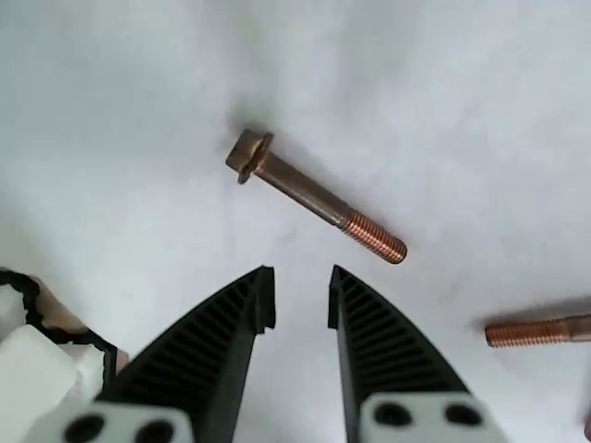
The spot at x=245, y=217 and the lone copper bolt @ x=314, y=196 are 3.6 centimetres apart.
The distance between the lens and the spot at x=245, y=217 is 17.4 centimetres.
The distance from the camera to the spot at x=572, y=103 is 12.6 centimetres.
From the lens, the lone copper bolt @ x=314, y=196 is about 15.3 centimetres away.
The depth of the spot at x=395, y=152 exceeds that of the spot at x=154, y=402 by 6.6 centimetres.
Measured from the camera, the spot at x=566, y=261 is 15.3 centimetres away.
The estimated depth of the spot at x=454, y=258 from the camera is 16.3 centimetres.
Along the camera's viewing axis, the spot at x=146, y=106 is 15.7 centimetres out.
